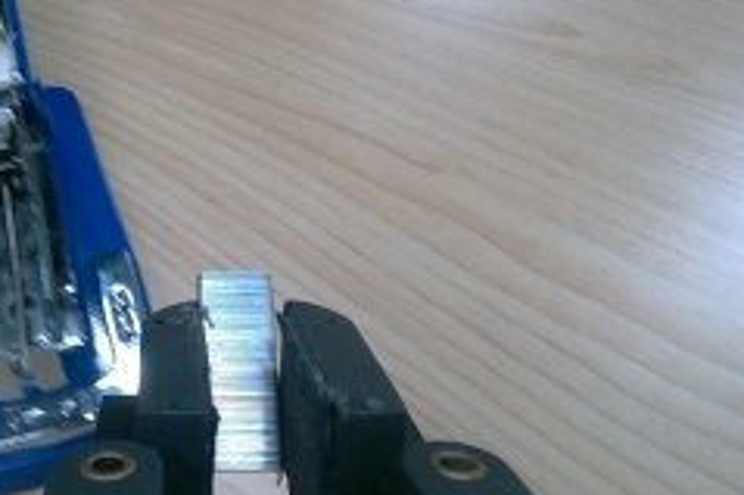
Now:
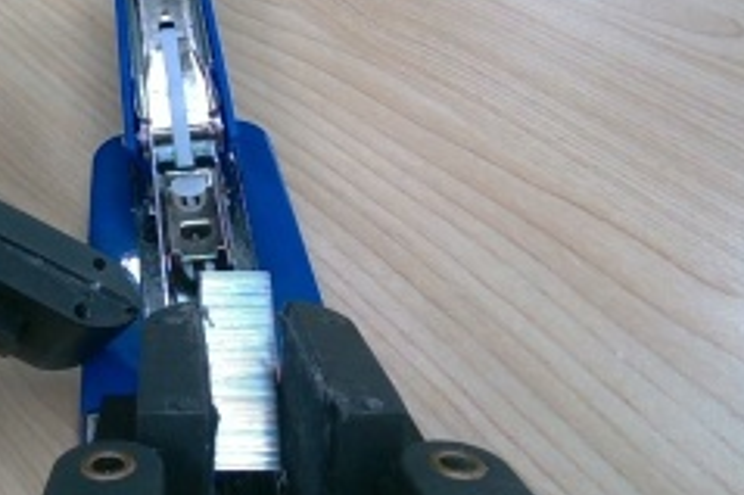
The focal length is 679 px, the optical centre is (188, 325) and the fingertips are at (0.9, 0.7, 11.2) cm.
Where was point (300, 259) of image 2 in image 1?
[98, 179]
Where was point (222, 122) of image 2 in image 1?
[22, 77]
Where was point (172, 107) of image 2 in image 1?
out of view
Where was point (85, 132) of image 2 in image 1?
out of view
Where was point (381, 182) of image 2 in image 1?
[174, 123]
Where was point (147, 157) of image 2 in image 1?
out of view
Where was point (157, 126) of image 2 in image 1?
out of view
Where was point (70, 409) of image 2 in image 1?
out of view
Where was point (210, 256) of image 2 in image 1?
[11, 169]
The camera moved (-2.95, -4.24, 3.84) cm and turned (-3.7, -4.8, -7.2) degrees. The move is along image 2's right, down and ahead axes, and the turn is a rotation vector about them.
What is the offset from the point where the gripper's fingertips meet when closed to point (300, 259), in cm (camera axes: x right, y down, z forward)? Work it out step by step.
Same point in image 1: (98, 179)
Lens distortion: small
Corrected for the turn = (98, 179) rotated by (3.7, 4.8, 7.2) degrees = (176, 127)
Disparity in y = 127 - 259 = -132 px
Pixels from centre = 127 - 325 = -198 px
Depth = (focal length · move down - pixels from centre · move ahead) / disparity = (679 · (-4.24) - (-198) · 3.84) / (-132) = (-2878.96 - (-760.32)) / (-132) = -2118.64 / (-132) = 16.1 cm
Right of the camera = (x - centre x) · depth / focal length = (300 - 188) · 16.1 / 679 = 2.7 cm
Down from the camera = (y - centre y) · depth / focal length = (259 - 325) · 16.1 / 679 = -1.6 cm
From the fingertips = (right, down, depth) - fingertips = (2.7, -1.6, 16.1) - (0.9, 0.7, 11.2) = (1.8, -2.3, 4.9) cm
Between the fingers? no
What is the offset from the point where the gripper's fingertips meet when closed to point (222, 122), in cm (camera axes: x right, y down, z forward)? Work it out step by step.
Same point in image 1: (22, 77)
Lens distortion: small
Corrected for the turn = (22, 77) rotated by (3.7, 4.8, 7.2) degrees = (113, 15)
Disparity in x = 113 - 222 = -109 px
Pixels from centre = 113 - 188 = -75 px
Depth = (focal length · move right - pixels from centre · move ahead) / disparity = (679 · (-2.95) - (-75) · 3.84) / (-109) = (-2003.05 - (-288)) / (-109) = -1715.05 / (-109) = 15.7 cm
Right of the camera = (x - centre x) · depth / focal length = (222 - 188) · 15.7 / 679 = 0.8 cm
Down from the camera = (y - centre y) · depth / focal length = (122 - 325) · 15.7 / 679 = -4.7 cm
From the fingertips = (right, down, depth) - fingertips = (0.8, -4.7, 15.7) - (0.9, 0.7, 11.2) = (-0.1, -5.4, 4.5) cm
Between the fingers? no
